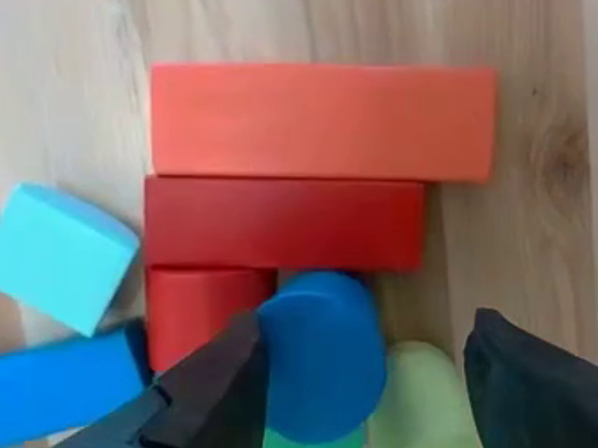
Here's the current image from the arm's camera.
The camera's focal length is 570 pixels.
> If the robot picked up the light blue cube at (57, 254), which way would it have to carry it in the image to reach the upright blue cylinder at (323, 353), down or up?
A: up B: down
B: down
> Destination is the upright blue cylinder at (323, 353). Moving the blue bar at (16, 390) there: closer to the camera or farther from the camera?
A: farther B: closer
B: closer
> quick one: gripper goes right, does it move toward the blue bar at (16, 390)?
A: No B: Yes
A: No
